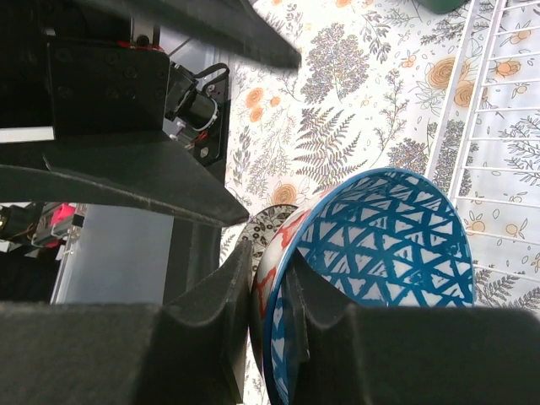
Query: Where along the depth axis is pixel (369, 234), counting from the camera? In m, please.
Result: Depth: 0.171 meters.
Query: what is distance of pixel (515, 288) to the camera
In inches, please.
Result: Around 10.3 inches.
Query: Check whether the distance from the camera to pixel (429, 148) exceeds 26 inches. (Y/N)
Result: N.
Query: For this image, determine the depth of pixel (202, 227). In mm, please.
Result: 529 millimeters.
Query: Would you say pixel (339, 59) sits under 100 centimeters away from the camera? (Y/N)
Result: Y.
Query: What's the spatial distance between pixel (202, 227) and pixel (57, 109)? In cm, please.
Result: Roughly 40.1 centimeters in a straight line.
